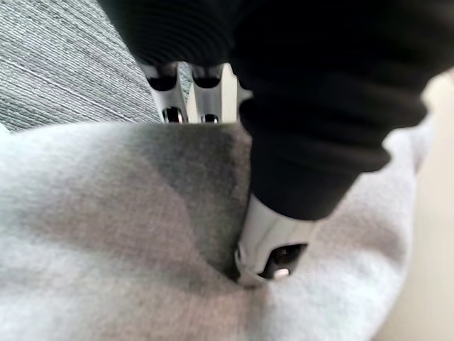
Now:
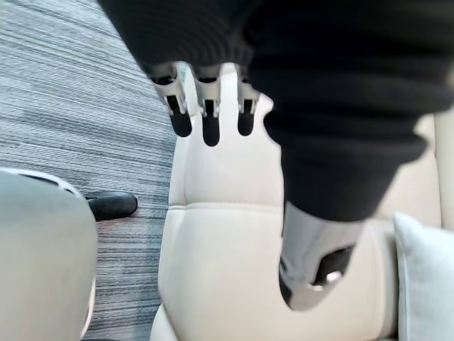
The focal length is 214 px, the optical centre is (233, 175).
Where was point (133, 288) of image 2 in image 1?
out of view
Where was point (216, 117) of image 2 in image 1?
moved
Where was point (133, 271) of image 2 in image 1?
out of view
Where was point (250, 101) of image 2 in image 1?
moved
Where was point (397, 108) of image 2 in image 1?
on the gripper
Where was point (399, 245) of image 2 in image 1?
out of view
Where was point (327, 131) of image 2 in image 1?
on the gripper
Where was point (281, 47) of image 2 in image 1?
on the gripper
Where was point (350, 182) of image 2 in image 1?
on the gripper
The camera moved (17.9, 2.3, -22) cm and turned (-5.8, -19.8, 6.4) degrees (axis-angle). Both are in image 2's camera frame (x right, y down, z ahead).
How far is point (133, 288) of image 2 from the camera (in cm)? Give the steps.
Match in image 1: out of view, so can't triangulate
Depth by eye ≈ 54.3 cm
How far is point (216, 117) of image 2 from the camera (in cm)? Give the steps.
Match in image 1: it moved, so can't triangulate
Depth by eye ≈ 16.4 cm
